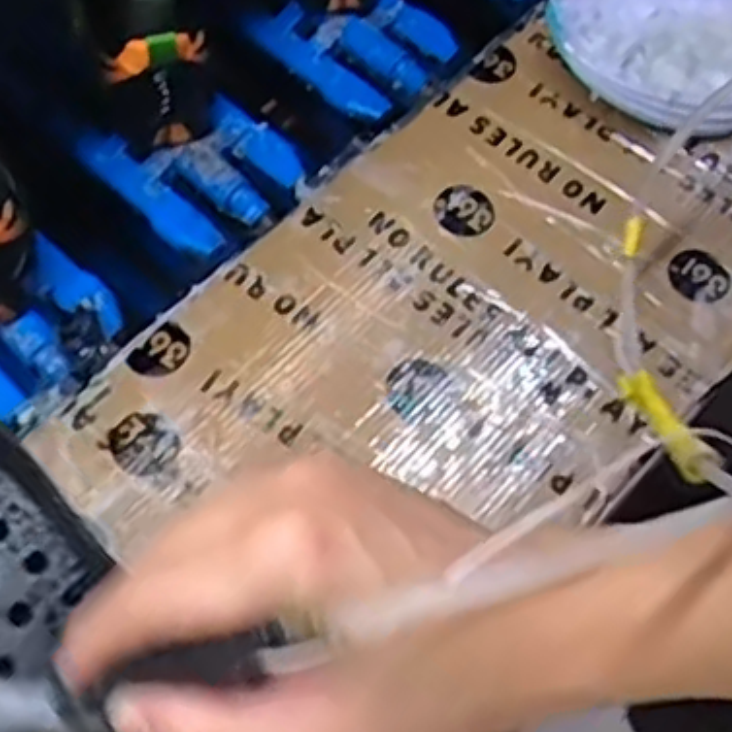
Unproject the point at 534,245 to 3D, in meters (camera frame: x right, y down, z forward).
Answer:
(0.094, -0.067, 0.606)

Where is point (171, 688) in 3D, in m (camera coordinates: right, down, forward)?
(-0.052, 0.086, 0.310)

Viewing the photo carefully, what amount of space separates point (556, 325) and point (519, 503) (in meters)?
0.104

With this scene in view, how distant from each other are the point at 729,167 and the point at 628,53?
0.091m

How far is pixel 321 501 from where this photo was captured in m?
0.300

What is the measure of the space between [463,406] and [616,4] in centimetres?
28.4

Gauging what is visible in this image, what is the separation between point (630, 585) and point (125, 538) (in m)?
0.290

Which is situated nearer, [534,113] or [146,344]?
[146,344]

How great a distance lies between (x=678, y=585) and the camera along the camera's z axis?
323 mm

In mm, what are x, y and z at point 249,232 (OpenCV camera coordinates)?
(-69, -80, 654)

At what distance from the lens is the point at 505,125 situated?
64.4 cm

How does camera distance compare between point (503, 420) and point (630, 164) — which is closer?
point (503, 420)

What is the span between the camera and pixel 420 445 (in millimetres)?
555

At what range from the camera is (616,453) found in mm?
551

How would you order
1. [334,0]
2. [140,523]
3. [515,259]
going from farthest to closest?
[334,0]
[515,259]
[140,523]

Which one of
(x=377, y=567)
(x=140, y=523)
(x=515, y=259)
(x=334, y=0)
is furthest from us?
(x=334, y=0)

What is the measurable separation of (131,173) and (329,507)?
429 mm

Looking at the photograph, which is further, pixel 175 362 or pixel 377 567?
pixel 175 362

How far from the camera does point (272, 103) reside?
0.964 m

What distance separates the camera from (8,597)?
0.391 m

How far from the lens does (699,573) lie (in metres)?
0.328

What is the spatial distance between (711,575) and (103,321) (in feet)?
1.319

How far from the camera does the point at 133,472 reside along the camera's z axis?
55.1 centimetres
